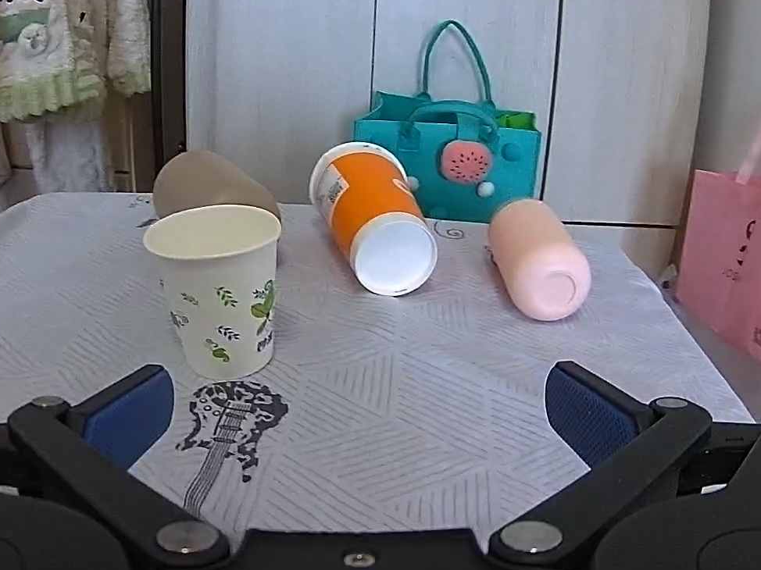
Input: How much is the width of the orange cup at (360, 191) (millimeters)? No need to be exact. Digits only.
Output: 66
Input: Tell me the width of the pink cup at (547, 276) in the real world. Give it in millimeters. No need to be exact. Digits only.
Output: 56
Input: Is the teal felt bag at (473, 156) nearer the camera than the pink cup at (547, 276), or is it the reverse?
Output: pink cup
